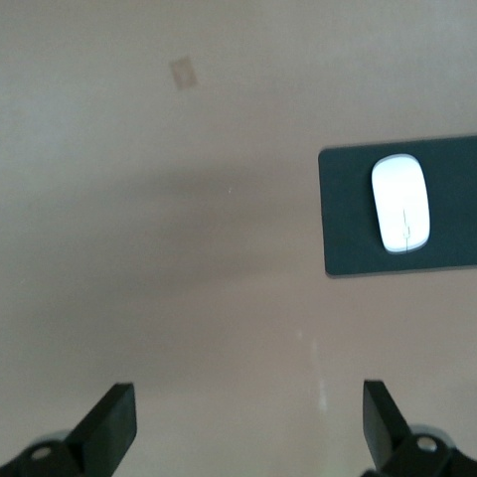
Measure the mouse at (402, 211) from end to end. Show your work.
Physical span ≈ 11.5 cm
Endpoints: (394, 154), (409, 251)
Span in pixels = √((409 - 394)² + (251 - 154)²) = 98 px
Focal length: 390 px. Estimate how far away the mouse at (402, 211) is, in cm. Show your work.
Distance = focal length · physical span / span in pixels = 390 · 11.5 / 98 = 45.8 cm
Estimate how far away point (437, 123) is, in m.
0.427
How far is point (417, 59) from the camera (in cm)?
40.6
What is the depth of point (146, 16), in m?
0.400
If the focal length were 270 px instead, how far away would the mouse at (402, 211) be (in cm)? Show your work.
Distance = focal length · physical span / span in pixels = 270 · 11.5 / 98 = 31.7 cm
